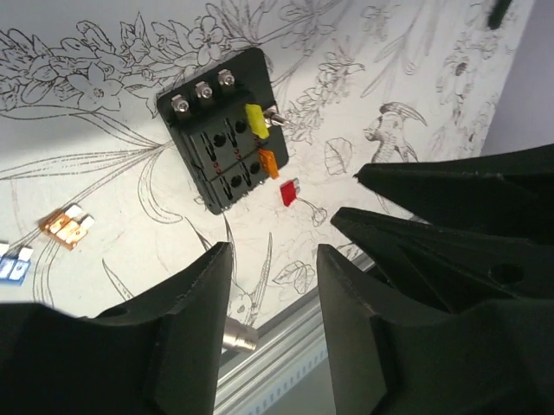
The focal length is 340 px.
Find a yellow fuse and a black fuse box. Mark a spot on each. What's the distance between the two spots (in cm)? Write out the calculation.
Yellow fuse: at (254, 112), depth: about 18.2 cm
Black fuse box: at (202, 112), depth: about 18.0 cm
Offset across the image: about 2.7 cm
Depth offset = 18.2 - 18.0 = 0.2 cm
Total distance = sqrt(offset across the image^2 + depth offset^2) = sqrt(2.7^2 + 0.2^2) = 2.7 cm
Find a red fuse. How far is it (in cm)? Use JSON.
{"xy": [291, 188], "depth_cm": 27.2}
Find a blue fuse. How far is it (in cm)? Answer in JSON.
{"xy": [14, 268], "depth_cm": 16.0}
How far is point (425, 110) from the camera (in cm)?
36.8
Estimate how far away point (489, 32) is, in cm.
39.1
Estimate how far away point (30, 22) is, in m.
0.13
